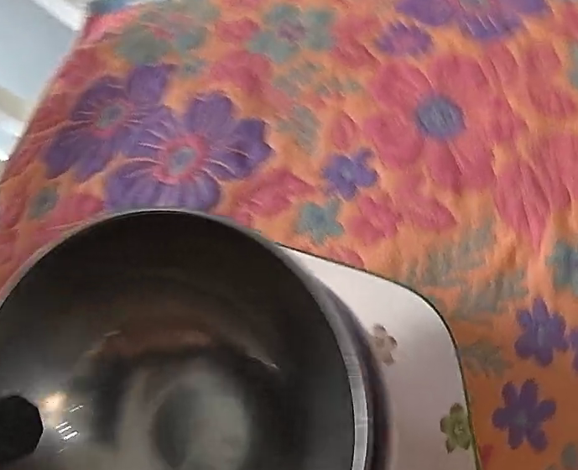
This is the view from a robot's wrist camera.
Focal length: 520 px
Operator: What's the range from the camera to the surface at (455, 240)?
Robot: 0.263 m
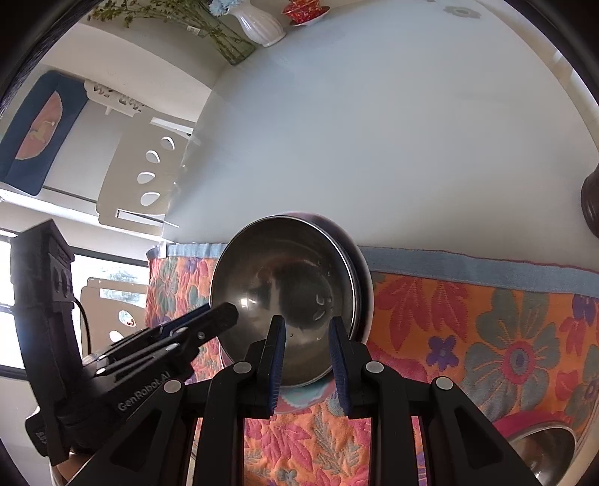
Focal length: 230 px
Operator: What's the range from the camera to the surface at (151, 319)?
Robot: 0.388 m
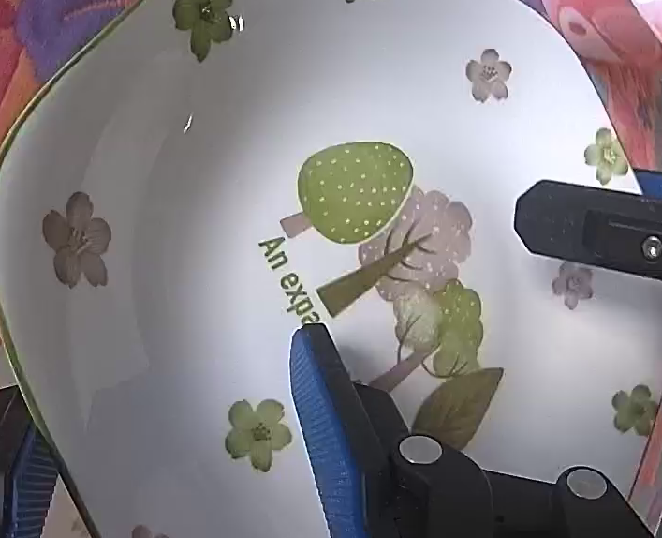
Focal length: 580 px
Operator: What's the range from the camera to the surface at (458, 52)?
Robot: 0.160 m
